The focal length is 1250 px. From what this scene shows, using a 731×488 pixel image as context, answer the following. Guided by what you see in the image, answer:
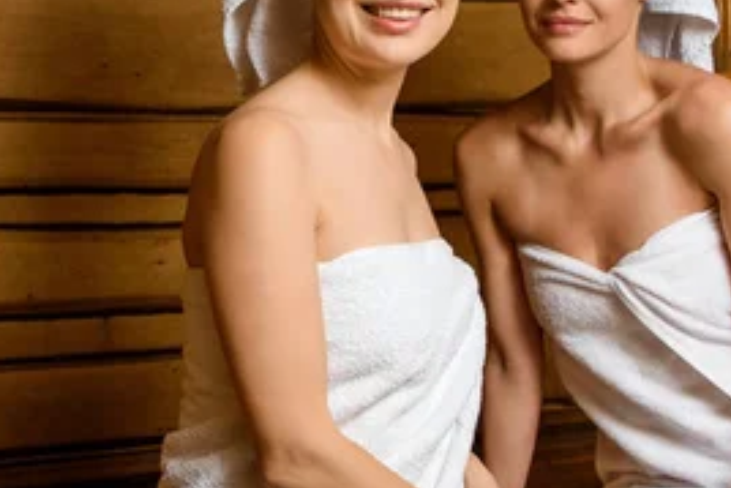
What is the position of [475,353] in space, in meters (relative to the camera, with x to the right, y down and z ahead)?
(0.14, 0.14, 1.64)

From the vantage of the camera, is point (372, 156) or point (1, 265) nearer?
point (372, 156)

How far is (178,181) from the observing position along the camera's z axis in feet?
8.94

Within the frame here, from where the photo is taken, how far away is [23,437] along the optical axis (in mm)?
2636

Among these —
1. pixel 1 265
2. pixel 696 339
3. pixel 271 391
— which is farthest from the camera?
pixel 1 265

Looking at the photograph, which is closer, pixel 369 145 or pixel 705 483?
pixel 369 145

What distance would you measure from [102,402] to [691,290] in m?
1.33

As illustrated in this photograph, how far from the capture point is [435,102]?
302cm

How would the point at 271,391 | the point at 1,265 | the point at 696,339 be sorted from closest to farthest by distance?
the point at 271,391, the point at 696,339, the point at 1,265

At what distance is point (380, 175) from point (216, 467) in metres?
0.42

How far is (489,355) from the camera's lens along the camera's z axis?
7.35 feet

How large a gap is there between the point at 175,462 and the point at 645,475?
849 mm

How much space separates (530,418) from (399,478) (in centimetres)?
80

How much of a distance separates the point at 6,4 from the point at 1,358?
74 centimetres

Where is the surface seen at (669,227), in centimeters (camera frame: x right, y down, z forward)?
(47, -3, 196)

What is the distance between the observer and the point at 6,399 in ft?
8.57

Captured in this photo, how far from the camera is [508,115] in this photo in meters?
2.20

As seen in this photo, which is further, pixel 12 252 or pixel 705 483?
pixel 12 252

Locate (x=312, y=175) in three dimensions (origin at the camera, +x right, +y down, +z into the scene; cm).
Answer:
(-6, -8, 148)

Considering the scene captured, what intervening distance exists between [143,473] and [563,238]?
1.19 meters

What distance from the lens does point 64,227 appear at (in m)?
2.63

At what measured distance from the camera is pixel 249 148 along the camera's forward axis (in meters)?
1.41

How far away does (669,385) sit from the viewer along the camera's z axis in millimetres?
1998
